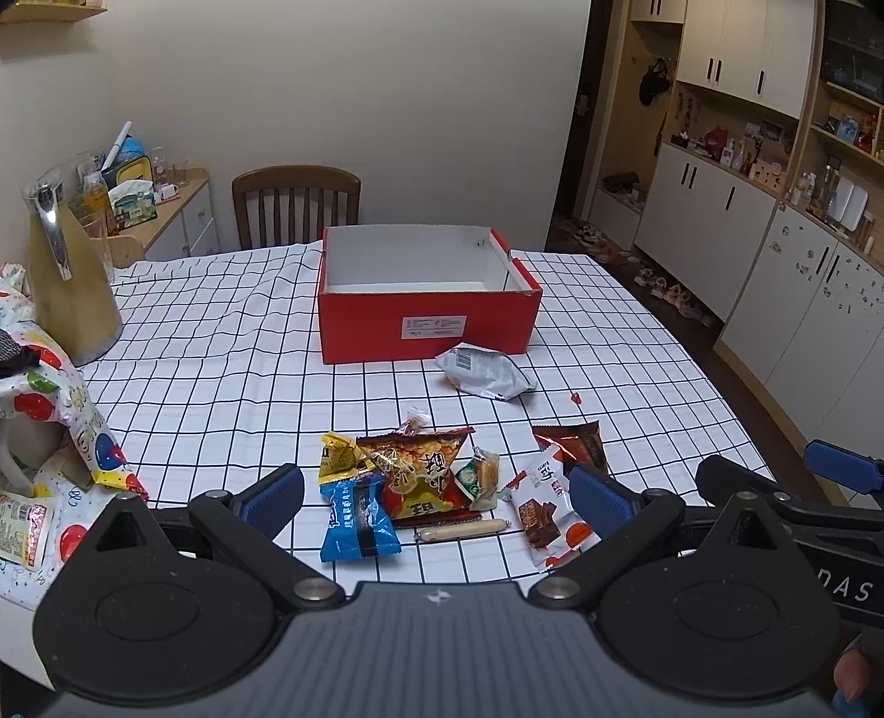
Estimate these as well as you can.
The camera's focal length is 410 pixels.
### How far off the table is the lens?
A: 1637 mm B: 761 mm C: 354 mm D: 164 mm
C

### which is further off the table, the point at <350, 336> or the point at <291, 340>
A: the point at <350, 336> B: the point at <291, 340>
A

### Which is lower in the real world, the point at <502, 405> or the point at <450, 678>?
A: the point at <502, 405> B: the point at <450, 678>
A

